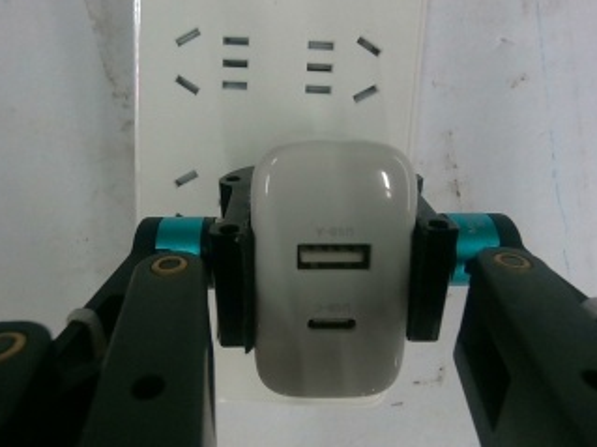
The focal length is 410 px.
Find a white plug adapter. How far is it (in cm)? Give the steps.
Pixel: (335, 191)
Opposite edges: (334, 143), (334, 397)
Apparent size = 397 - 143 = 254 px
Physical size ≈ 4.1 cm
Distance from the camera = focal length × physical size / apparent size = 410 × 4.1 / 254 = 6.6 cm
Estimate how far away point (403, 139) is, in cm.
12.5
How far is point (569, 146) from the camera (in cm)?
15.4
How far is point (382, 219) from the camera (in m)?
0.06
